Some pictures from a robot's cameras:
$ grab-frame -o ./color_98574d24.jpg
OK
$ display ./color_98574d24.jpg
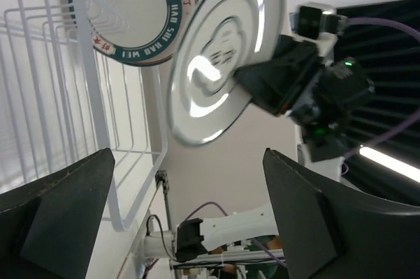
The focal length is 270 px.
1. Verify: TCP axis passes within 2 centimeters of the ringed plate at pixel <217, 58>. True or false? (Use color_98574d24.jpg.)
False
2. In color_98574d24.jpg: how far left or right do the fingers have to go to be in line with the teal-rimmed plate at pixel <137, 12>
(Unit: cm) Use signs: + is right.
-9.4
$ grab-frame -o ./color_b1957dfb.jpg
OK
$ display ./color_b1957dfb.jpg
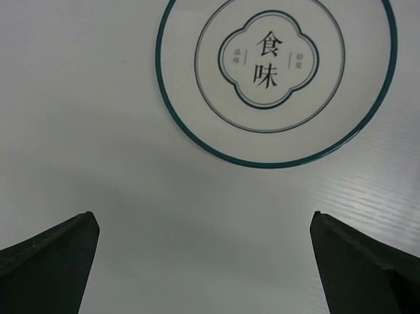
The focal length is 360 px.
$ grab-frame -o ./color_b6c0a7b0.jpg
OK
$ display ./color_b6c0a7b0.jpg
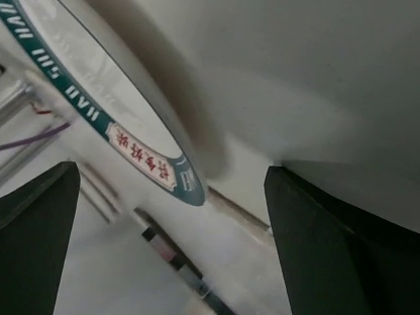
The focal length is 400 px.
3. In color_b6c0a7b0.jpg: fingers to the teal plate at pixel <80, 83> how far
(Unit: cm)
15.2
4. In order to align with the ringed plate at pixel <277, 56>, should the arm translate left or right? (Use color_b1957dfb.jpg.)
right
